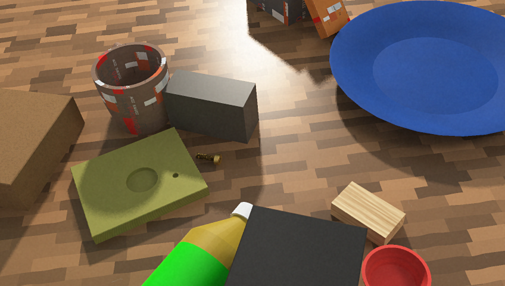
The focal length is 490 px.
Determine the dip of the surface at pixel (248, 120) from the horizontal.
90°
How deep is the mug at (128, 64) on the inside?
0.063 m
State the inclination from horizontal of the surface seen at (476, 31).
26°
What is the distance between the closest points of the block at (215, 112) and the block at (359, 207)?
0.119 m
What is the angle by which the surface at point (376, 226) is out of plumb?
90°
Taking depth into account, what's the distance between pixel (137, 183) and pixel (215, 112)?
0.105 m
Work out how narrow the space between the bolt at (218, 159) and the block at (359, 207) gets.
0.123 m
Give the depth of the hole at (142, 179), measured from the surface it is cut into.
0.005 m
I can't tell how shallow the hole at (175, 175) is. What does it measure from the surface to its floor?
0.005 m
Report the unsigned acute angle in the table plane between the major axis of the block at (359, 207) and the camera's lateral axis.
43°
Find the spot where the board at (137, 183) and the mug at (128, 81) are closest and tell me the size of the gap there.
0.014 m
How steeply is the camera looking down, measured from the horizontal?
47°
